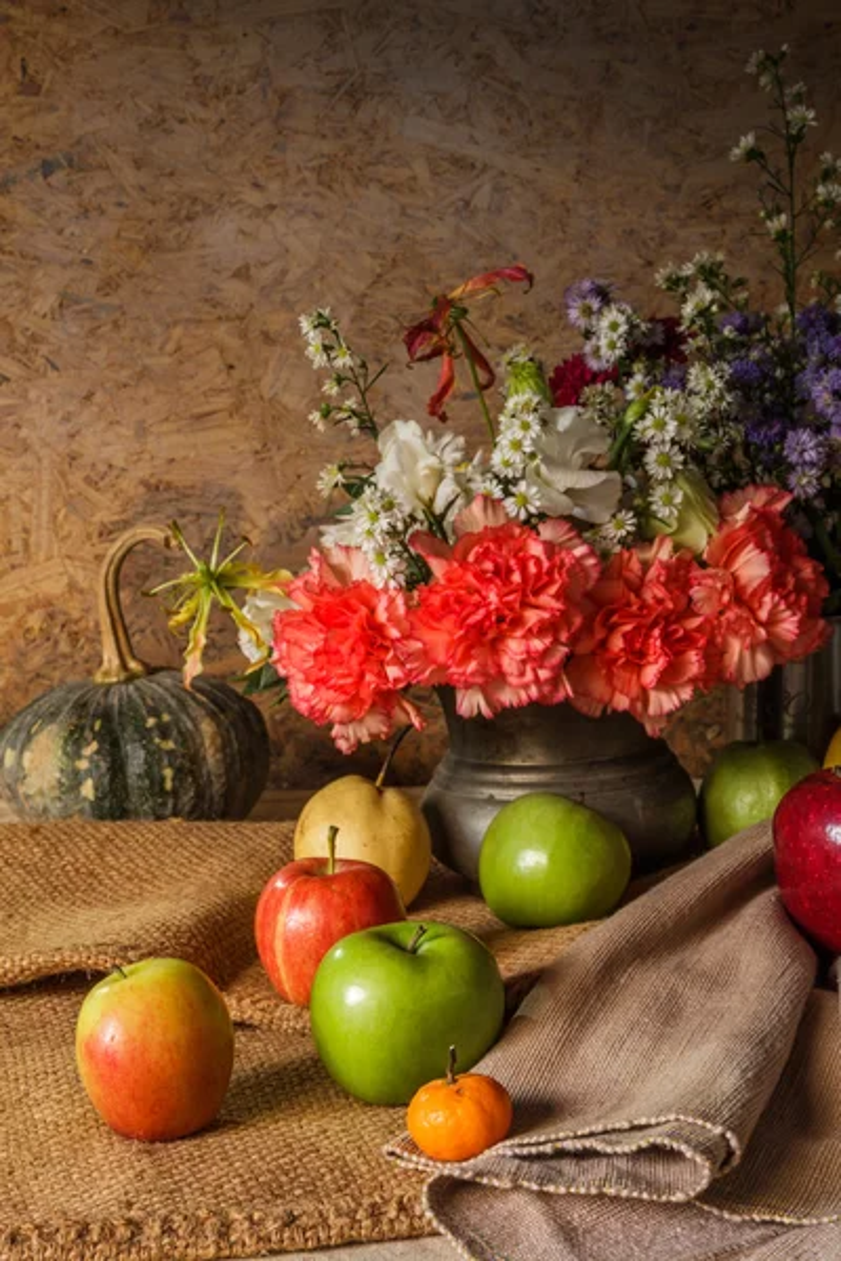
### Tell me how far into the scene the flower arrangement sits, measured from the camera.
[A] 2309 mm [B] 1146 mm
[B] 1146 mm

### Report the depth value at the yellow pear.
[A] 1194 mm [B] 1777 mm
[A] 1194 mm

### Quick one: depth of the metal vase seen at 562,770?
[A] 1208 mm [B] 719 mm
[A] 1208 mm

### Between the spot at pixel 87,22 and the pink carnation seen at 501,608, what's closest to the camera?
[A] the spot at pixel 87,22 [B] the pink carnation seen at 501,608
[B] the pink carnation seen at 501,608

### what depth is the red apple seen at 154,1049 at
[A] 568 mm [B] 964 mm
[B] 964 mm

### Tell me how far into the scene the spot at pixel 631,990 sits, measured from the camera.
[A] 1735 mm [B] 1040 mm
[B] 1040 mm

